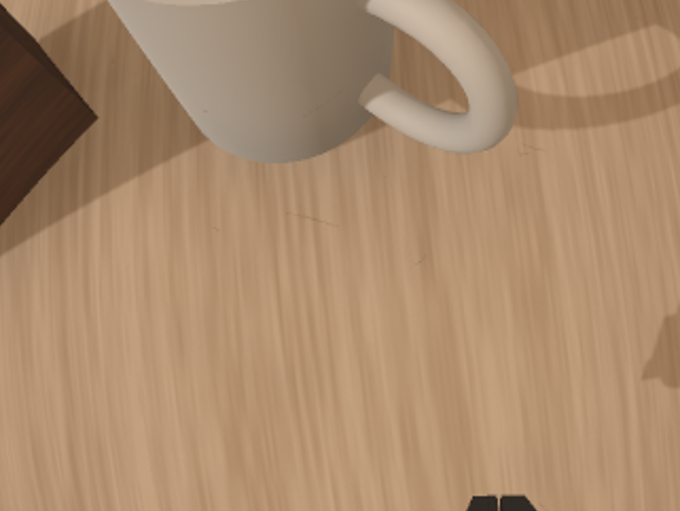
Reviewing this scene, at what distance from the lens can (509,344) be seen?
0.538 feet

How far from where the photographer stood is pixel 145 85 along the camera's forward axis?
181 mm

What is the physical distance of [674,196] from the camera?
0.168 m

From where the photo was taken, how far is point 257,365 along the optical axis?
0.167 m

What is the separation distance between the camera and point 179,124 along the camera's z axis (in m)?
0.179

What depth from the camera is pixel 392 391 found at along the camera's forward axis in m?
0.164

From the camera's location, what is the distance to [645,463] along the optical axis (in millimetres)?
156

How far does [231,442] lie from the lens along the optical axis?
0.164m
